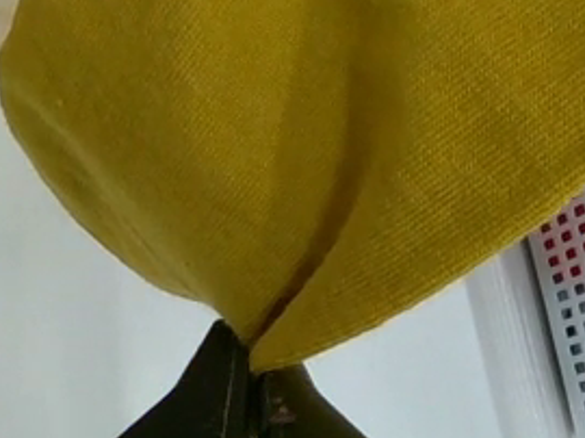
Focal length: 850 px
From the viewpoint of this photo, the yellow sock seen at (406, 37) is 9.4 centimeters away.
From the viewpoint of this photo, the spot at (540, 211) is 8.8 centimeters away.
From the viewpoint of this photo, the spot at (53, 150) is 11.9 centimeters away.
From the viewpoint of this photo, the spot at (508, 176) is 8.9 centimeters away.
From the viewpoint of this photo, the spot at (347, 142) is 10.0 centimeters away.
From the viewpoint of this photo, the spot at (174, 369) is 29.6 centimeters away.
